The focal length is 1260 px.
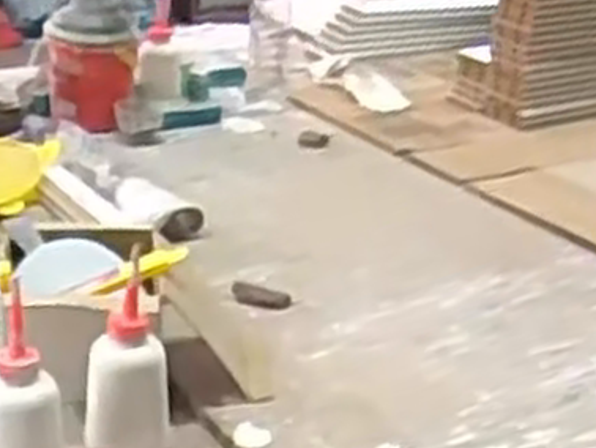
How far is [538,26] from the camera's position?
1697 mm

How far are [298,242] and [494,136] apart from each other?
507mm

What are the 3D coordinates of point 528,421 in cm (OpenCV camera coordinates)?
(18.8, 16.1, 103.0)

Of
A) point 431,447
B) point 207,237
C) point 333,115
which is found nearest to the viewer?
point 431,447

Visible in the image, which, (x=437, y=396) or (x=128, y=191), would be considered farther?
(x=128, y=191)

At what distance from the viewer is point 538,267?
4.346 feet

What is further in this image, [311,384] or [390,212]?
[390,212]

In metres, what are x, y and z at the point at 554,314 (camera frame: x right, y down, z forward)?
(0.246, 0.088, 1.230)

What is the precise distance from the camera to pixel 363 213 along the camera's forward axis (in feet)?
4.692

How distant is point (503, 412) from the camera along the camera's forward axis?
1045 mm

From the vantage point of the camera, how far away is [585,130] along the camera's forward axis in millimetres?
1757

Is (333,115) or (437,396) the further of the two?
(333,115)

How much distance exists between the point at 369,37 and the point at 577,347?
3.132ft

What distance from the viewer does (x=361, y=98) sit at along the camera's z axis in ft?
5.891

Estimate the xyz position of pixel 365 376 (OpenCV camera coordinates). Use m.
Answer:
(0.058, 0.131, 1.085)

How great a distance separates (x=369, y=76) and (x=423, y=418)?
88.2 cm

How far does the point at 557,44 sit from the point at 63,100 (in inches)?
25.59

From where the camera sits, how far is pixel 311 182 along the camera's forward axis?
4.931ft

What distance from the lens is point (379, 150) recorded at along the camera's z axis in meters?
1.620

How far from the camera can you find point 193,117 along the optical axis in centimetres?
161.2

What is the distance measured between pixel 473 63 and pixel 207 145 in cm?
43.6

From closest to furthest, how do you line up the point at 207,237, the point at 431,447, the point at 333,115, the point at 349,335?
the point at 431,447, the point at 349,335, the point at 207,237, the point at 333,115
